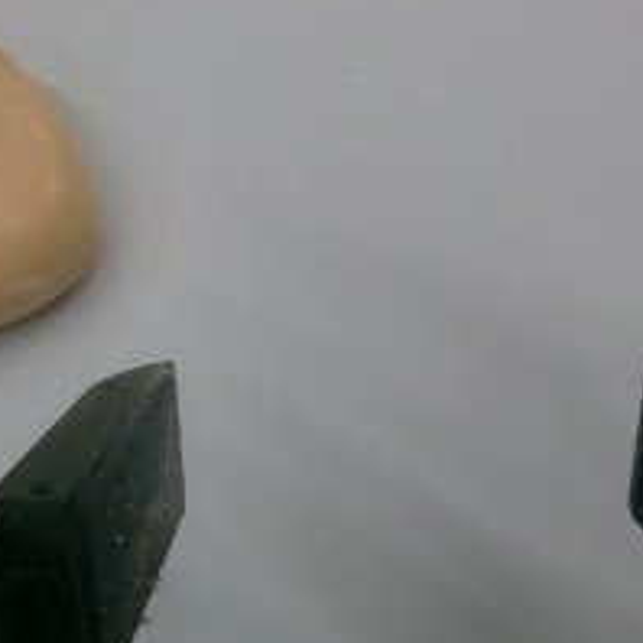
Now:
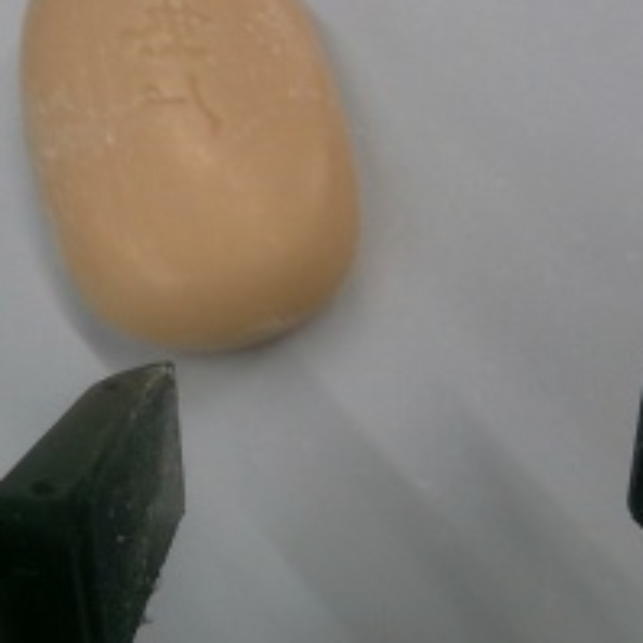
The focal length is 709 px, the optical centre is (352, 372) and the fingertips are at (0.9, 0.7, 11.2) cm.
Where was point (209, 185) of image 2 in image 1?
out of view
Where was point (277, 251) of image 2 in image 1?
[15, 223]
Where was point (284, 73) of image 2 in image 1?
[1, 99]
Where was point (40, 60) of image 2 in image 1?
out of view
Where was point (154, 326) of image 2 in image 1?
out of view
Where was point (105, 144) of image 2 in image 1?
out of view
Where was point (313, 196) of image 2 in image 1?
[40, 178]
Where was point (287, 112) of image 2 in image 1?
[7, 123]
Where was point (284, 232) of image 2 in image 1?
[18, 207]
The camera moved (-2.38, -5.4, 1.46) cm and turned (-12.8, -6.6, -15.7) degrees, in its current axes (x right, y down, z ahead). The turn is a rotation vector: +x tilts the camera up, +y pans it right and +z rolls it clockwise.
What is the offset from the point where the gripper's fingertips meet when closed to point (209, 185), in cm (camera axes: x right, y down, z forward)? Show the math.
In image 1: out of view, so can't triangulate
Depth by eye ≈ 11.6 cm
Right of the camera = (x − centre x) × depth / focal length = (209 − 352) × 11.6 / 709 = -2.3 cm
Down from the camera = (y − centre y) × depth / focal length = (185 − 372) × 11.6 / 709 = -3.1 cm
Offset = (right, down, depth) − fingertips = (-2.3, -3.1, 11.6) − (0.9, 0.7, 11.2) = (-3.2, -3.8, 0.4) cm
Would closing now pinch that exact spot? no
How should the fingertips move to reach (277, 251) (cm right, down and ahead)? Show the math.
In image 1: (15, 223)
Lens distortion: small
With the camera's turn undone = (15, 223) rotated by (12.8, 6.6, 15.7) degrees = (161, -22)
Disparity in y = -22 − 251 = -273 px
Pixels from centre = -22 − 372 = -394 px
Depth = (focal length × move down − pixels from centre × move ahead) / disparity = (709 × (-5.4) − (-394) × 1.46) / (-273) = (-3828.6 − (-575.24)) / (-273) = -3253.36 / (-273) = 11.9 cm
Right of the camera = (x − centre x) × depth / focal length = (277 − 352) × 11.9 / 709 = -1.3 cm
Down from the camera = (y − centre y) × depth / focal length = (251 − 372) × 11.9 / 709 = -2.0 cm
Offset = (right, down, depth) − fingertips = (-1.3, -2.0, 11.9) − (0.9, 0.7, 11.2) = (-2.2, -2.7, 0.7) cm
Would closing now pinch that exact spot? no
